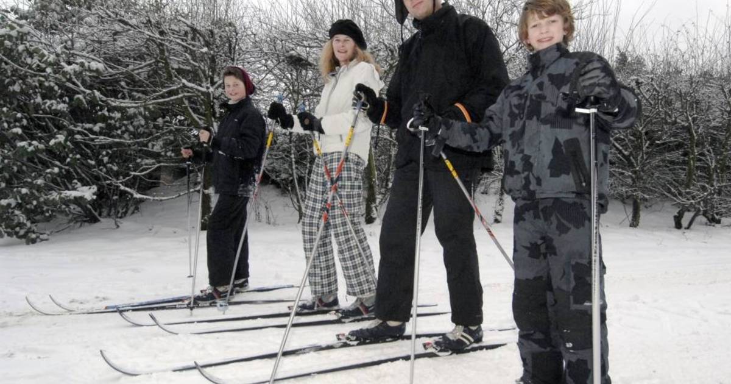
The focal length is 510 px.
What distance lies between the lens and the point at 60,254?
22.7 ft

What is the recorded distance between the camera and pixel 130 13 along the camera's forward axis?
932cm

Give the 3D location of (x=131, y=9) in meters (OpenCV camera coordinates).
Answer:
(-4.27, -3.33, 9.28)

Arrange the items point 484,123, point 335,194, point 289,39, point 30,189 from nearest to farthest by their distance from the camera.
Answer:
point 484,123
point 335,194
point 30,189
point 289,39

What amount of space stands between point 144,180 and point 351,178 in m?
9.21

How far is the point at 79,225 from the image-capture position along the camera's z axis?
10.0 metres

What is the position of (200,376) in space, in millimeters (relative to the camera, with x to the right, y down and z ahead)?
(-711, 796, 2193)

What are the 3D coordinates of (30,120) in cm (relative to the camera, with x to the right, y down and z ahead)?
(-591, -126, 896)

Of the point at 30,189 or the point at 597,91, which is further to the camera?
the point at 30,189

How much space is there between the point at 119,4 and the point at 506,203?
10.3 m

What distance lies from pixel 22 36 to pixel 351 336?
8.86m

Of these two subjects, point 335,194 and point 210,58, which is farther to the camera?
point 210,58

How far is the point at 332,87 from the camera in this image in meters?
3.43

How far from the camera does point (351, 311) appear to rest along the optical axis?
127 inches

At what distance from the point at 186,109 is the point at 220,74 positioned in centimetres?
95

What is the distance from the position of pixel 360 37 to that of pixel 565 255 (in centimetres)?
208

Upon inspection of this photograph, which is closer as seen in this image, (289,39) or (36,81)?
(36,81)

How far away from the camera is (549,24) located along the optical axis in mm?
2086

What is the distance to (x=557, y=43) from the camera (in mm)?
2088

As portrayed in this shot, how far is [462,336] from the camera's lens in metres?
2.49

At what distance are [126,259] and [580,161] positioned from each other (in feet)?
20.2

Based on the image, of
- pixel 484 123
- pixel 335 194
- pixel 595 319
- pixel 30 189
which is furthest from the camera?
pixel 30 189

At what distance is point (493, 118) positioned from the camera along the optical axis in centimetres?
228
